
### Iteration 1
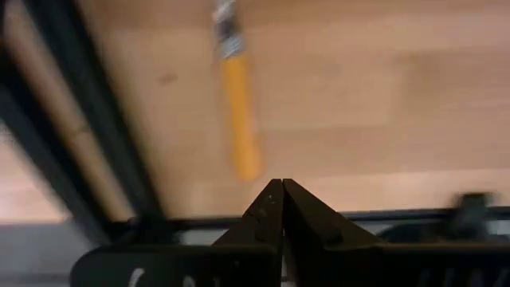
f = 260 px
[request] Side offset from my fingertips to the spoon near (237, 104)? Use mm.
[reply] left: 23 millimeters
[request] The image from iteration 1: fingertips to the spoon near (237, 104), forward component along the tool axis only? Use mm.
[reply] roughly 76 millimeters

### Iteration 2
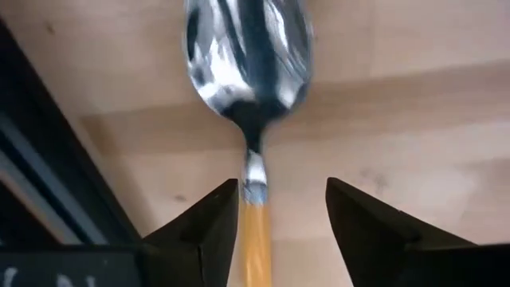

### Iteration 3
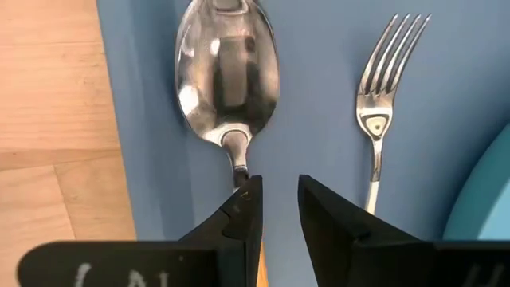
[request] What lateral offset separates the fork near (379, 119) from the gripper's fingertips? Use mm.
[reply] right: 54 millimeters

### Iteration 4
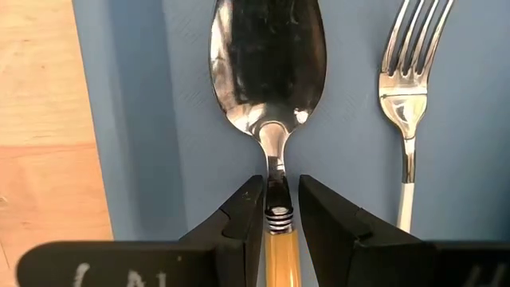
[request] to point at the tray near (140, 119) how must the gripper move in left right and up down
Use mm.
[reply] left: 55 millimeters; up: 31 millimeters
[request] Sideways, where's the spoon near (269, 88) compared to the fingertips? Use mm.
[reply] left: 5 millimeters
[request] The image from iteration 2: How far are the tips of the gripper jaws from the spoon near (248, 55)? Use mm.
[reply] roughly 56 millimeters
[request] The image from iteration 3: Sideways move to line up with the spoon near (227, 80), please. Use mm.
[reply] left: 23 millimeters
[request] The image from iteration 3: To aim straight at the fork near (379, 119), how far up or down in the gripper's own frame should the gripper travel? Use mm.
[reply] up: 22 millimeters
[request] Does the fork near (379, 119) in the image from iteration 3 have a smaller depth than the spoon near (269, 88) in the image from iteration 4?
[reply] no
